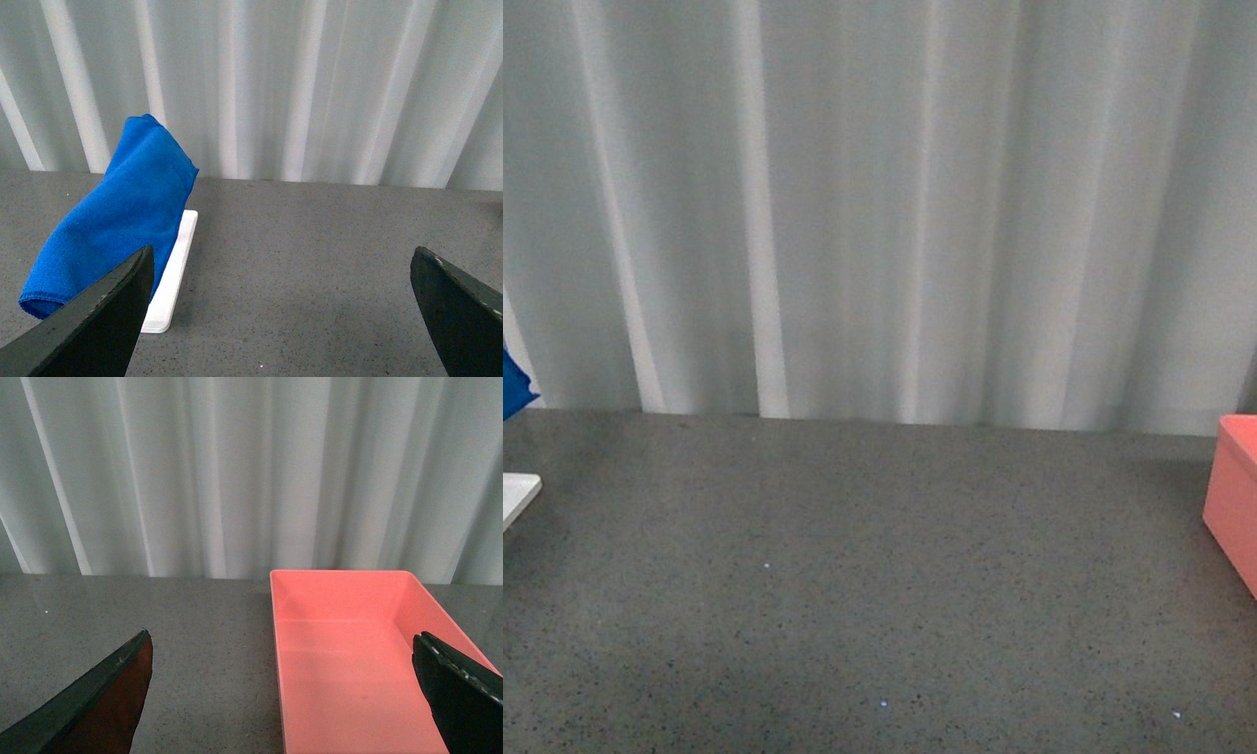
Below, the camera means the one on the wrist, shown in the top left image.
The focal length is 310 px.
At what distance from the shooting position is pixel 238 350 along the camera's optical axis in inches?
13.88

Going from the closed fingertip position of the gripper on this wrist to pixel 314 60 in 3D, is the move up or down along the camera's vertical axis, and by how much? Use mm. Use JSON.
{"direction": "up", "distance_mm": 258}

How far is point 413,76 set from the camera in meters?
0.58

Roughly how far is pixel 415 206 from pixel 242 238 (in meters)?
0.37

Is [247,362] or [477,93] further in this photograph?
[477,93]

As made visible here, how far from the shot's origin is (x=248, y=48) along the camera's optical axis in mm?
551

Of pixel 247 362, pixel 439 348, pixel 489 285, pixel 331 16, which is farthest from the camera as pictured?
pixel 331 16

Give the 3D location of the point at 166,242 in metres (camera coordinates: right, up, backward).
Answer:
(-0.093, -0.055, -0.342)

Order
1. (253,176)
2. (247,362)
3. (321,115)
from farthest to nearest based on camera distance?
(253,176) > (321,115) > (247,362)

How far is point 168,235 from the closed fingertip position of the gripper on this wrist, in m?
0.27

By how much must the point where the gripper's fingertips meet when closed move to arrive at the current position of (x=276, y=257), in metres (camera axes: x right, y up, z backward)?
(0.029, -0.078, -0.380)

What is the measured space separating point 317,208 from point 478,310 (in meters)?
0.54

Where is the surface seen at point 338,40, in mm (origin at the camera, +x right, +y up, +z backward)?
(153, 269, -548)

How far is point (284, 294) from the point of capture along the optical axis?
423 mm

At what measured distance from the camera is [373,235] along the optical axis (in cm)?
53.9

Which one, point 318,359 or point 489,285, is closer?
point 318,359

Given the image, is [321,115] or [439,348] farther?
[321,115]

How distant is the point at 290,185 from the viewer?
2.254 feet

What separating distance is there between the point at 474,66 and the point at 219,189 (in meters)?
0.52

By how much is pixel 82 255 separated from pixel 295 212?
15.57 inches

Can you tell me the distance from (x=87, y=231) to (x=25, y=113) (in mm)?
489

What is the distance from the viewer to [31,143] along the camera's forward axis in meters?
0.65

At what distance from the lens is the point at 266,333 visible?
37.1 cm

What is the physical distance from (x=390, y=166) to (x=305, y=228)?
0.897 ft

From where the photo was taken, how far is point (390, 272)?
0.46 meters

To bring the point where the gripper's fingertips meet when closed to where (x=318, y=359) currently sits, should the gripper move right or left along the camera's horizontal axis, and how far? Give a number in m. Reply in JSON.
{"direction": "right", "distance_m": 0.066}

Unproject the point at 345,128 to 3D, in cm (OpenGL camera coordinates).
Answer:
(19.0, 13.1, -63.3)
